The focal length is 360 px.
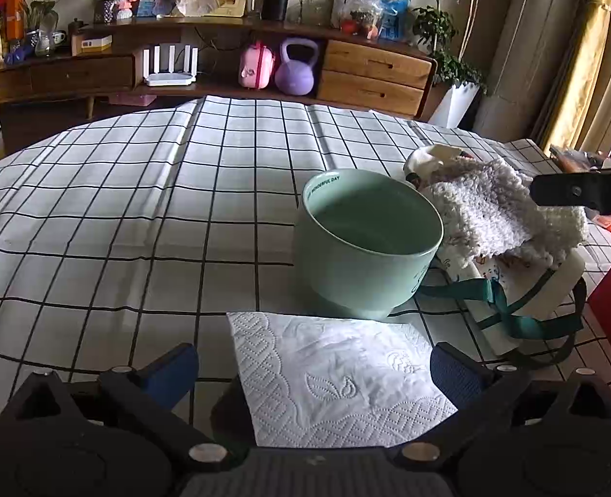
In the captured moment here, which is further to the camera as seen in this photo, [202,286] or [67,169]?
[67,169]

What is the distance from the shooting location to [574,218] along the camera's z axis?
23.7 centimetres

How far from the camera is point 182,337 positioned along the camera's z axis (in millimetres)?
209

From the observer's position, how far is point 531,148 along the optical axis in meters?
0.604

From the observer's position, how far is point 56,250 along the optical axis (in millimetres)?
239

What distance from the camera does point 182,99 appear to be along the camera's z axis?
1611mm

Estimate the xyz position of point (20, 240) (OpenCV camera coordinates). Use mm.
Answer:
(-242, -9, 237)

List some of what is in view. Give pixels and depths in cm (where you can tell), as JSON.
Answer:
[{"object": "mint green cup", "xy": [367, 242]}, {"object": "white paper napkin", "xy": [338, 382], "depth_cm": 16.4}, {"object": "checked tablecloth", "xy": [125, 227], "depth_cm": 27.2}]

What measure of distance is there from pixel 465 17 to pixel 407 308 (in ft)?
6.108

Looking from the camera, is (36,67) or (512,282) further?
(36,67)

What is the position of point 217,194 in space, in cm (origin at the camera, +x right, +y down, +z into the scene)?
(-8.2, -5.0, 32.7)

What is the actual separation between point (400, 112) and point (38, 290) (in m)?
1.718

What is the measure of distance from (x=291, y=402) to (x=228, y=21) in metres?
1.716

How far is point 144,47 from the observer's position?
4.531ft

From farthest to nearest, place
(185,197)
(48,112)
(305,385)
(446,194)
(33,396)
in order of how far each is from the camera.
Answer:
(48,112), (185,197), (446,194), (305,385), (33,396)

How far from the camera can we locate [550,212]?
24.8 centimetres

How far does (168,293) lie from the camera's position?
23.2 centimetres

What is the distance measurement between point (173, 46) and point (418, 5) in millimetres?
1244
